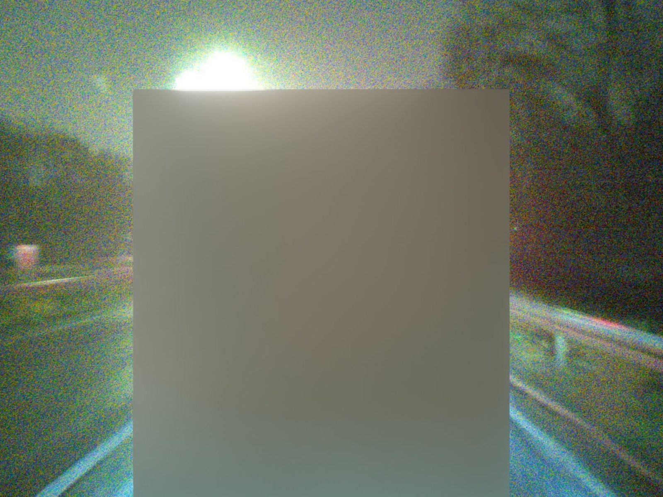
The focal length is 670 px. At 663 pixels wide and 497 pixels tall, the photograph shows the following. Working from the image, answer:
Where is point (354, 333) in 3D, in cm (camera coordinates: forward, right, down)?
(978, 33, 118)

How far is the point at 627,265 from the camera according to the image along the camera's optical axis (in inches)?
499

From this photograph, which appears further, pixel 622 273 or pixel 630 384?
pixel 622 273

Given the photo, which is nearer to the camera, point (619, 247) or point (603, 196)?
point (619, 247)

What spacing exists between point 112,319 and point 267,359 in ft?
19.6

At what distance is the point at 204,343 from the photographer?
10.8m

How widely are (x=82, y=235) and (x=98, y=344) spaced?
5481cm

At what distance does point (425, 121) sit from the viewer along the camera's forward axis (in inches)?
840

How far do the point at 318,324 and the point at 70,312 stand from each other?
7987mm

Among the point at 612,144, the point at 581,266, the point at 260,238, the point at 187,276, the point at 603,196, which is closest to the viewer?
the point at 581,266

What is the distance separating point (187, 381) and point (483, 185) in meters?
15.5

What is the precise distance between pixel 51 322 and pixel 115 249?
54811 mm

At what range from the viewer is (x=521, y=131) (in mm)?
21732

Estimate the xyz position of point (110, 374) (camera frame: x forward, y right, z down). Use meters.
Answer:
(8.05, -2.67, 1.44)

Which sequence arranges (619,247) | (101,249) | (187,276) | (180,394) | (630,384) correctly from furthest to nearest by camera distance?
(101,249) → (187,276) → (619,247) → (630,384) → (180,394)

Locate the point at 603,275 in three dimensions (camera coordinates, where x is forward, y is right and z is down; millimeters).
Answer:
(13727, 5543, 527)

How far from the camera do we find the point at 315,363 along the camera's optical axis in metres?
9.22

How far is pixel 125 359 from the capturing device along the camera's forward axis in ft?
29.5

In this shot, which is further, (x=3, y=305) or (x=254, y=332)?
(x=3, y=305)

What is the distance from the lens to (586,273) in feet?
50.8

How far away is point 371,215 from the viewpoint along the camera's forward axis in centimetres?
2160

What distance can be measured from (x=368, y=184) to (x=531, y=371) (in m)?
14.0

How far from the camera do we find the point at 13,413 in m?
6.14
